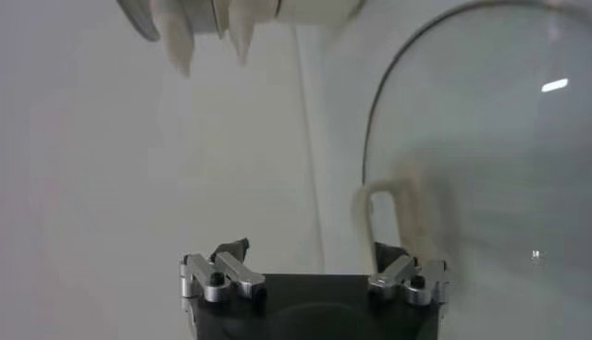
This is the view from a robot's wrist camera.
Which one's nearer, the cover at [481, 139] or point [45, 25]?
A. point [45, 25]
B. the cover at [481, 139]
B
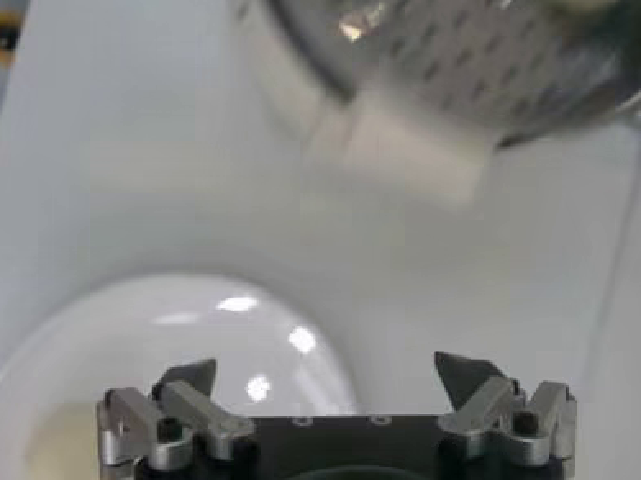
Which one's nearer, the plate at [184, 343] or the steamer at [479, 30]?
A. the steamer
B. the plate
A
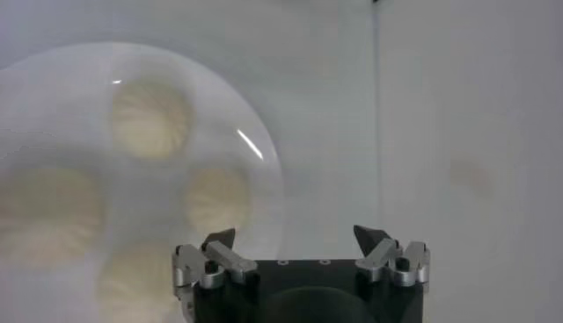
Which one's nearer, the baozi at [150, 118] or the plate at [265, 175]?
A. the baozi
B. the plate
A
